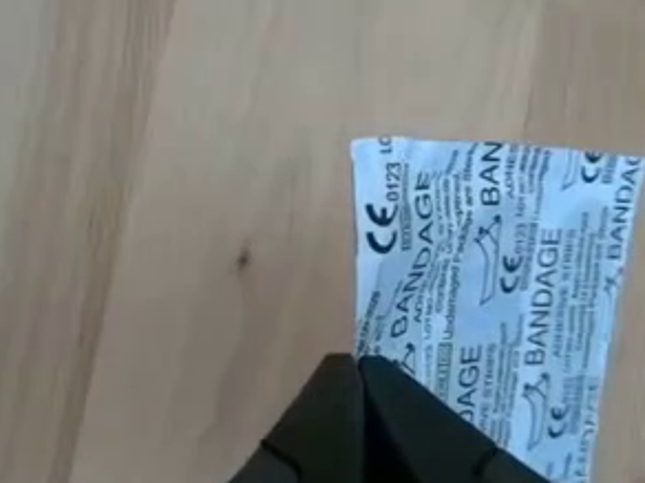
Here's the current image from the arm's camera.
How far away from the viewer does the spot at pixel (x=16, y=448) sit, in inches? 6.2 in
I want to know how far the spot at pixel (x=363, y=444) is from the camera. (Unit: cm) 7.6 cm
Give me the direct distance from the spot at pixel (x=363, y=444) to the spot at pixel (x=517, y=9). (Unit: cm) 14.9 cm
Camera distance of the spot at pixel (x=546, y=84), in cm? 19.1 cm
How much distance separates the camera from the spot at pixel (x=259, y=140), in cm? 17.5 cm
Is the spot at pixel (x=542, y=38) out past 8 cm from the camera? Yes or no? Yes
